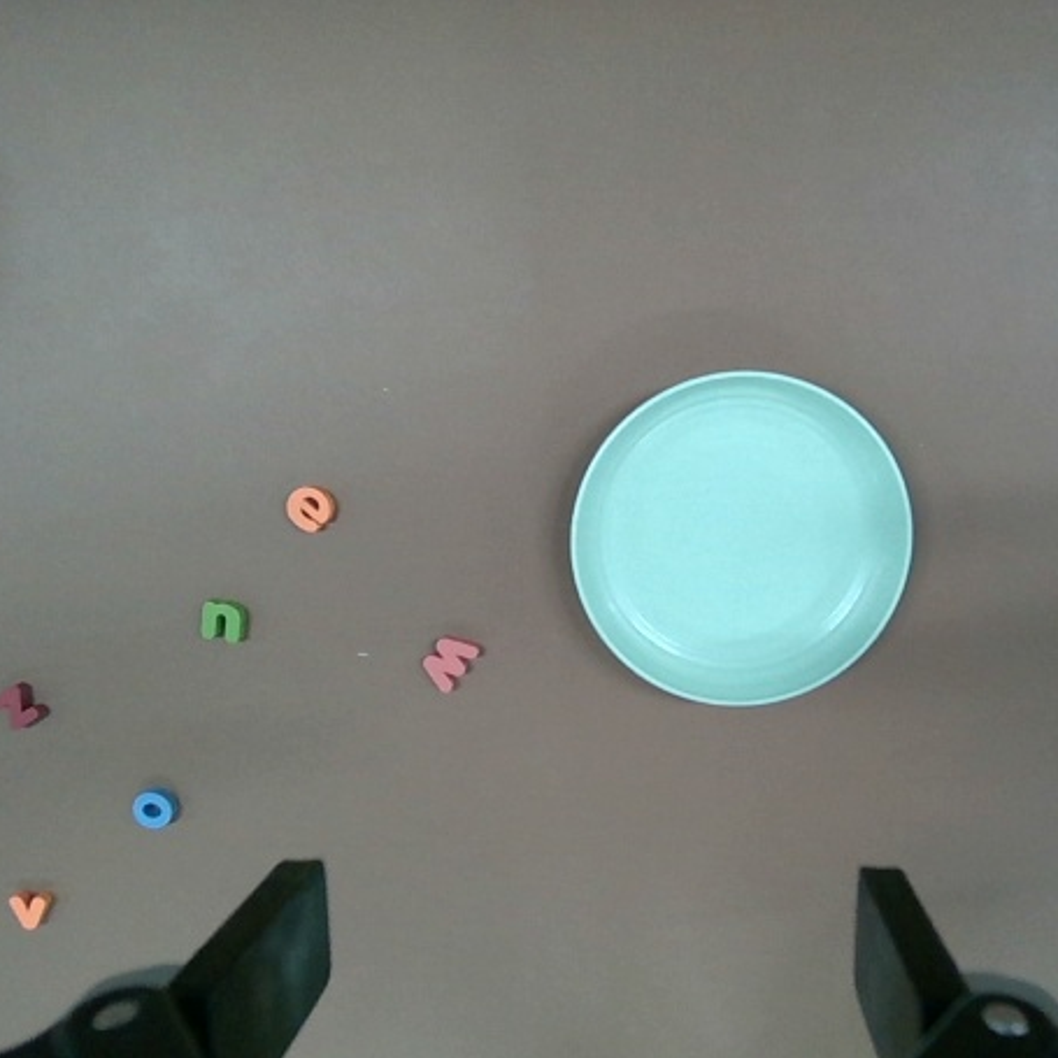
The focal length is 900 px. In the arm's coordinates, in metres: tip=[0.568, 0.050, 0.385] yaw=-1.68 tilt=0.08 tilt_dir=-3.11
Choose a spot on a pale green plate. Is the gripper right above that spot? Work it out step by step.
Pale green plate: at (740, 535)
Going straight down, the gripper lands at: (627, 536)
Offset right in the image ≈ 0.068 m
Offset up in the image ≈ -0.002 m
Image right, in the arm's axes = (cos(yaw), sin(yaw)) = (cos(-1.68), sin(-1.68)) = (-0.109, -0.994)
Image up, in the arm's axes = (-sin(yaw), cos(yaw)) = (0.994, -0.109)
Move = offset right × image right + offset up × image up = 0.068 × (-0.109, -0.994) + (-0.002) × (0.994, -0.109) = (-0.009, -0.067) m
New position = tip + move = (0.568, 0.050) + (-0.009, -0.067) = (0.559, -0.017) m
Length of the move = √((-0.009)² + (-0.067)²) = 0.068 m
Lined up (within 0.02 m)? 0.068 ≥ 0.02, so no
